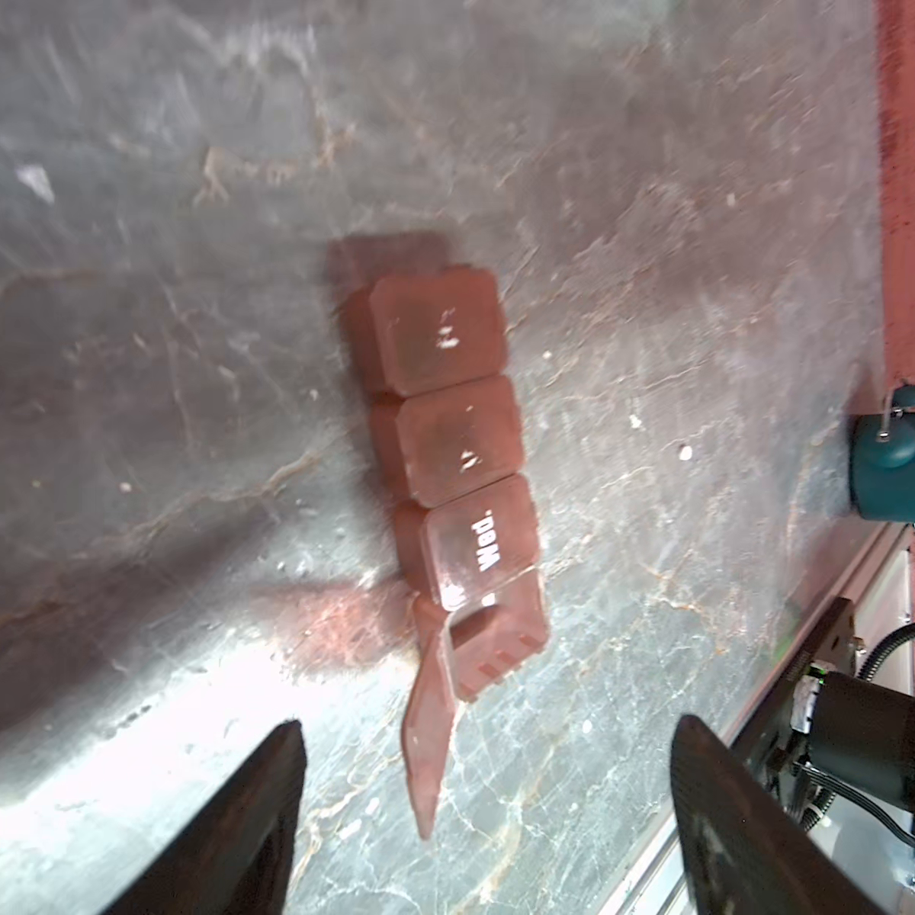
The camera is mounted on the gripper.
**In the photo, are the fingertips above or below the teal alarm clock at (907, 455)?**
below

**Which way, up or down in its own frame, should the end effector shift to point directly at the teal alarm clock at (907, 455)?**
down

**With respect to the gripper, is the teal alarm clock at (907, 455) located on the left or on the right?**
right

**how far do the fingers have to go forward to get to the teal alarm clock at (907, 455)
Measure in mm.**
278 mm

